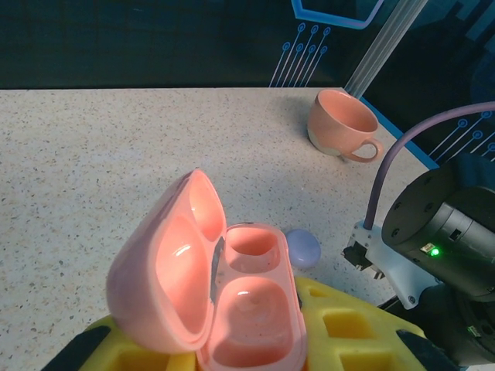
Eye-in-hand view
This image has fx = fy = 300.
[request] What is the position of the lid expressed in the camera frame? Axes: x right, y down, z forward. Answer in millimeters.
[reply] (-16, 19, 56)
